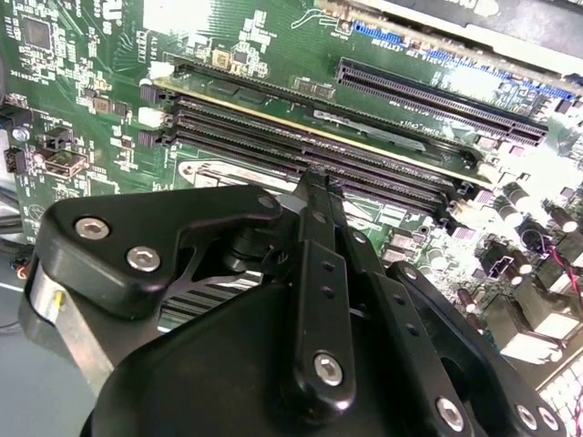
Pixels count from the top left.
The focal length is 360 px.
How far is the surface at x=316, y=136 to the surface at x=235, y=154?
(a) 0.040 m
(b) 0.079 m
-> a
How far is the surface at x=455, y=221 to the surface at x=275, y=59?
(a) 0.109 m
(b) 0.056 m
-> a
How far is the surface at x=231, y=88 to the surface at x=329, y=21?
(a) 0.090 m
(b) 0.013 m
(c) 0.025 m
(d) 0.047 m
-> d
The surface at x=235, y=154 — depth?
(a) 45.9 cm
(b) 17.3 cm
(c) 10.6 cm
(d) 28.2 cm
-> b
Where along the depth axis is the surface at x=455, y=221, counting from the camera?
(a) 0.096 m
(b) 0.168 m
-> b
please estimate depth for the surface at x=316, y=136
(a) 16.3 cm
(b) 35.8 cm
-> a
